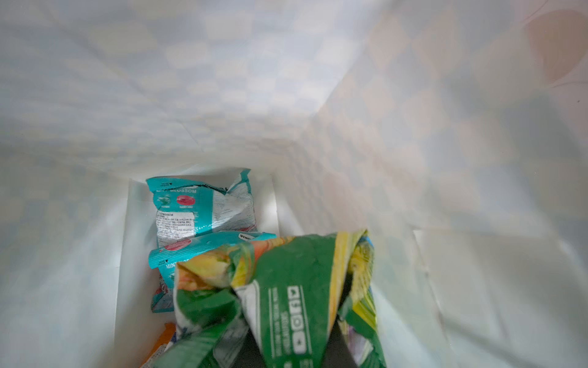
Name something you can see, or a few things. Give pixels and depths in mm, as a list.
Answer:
- crumpled green snack packet (287, 302): 68 mm

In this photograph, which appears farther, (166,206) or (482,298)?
(166,206)

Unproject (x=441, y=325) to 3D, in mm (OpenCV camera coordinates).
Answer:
(59, 52, 81)

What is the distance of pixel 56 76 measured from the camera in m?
0.064

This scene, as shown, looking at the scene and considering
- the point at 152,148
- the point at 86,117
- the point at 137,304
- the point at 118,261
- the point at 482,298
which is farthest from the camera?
the point at 137,304

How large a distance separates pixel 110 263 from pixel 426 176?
235mm

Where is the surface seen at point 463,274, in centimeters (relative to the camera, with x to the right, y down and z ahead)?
(5.5, 2.7, 6.6)

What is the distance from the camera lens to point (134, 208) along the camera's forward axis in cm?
20.3

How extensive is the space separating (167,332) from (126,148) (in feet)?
0.695

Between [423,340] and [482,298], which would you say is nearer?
[482,298]

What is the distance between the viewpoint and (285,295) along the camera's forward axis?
2.74 inches

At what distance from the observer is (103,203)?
0.166 metres

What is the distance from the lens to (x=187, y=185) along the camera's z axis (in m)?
0.234

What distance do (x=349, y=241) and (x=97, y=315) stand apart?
0.677 feet

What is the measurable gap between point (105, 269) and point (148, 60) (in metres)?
0.184

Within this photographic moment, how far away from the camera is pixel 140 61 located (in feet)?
0.204

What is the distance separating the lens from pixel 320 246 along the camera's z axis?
3.20 inches

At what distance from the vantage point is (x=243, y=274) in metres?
0.077
